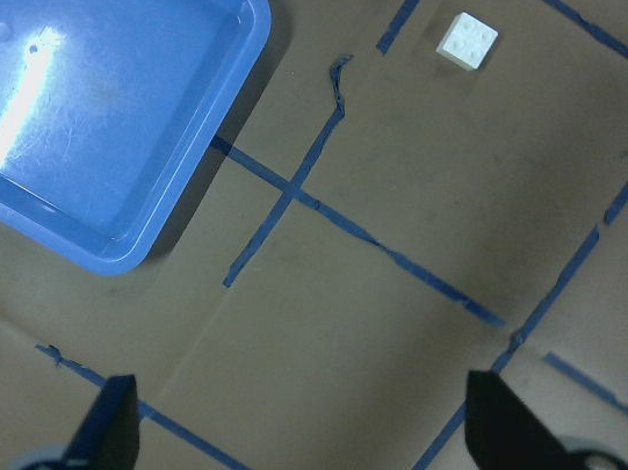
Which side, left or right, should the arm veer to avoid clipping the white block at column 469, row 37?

left

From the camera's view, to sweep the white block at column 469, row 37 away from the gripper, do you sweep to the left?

no

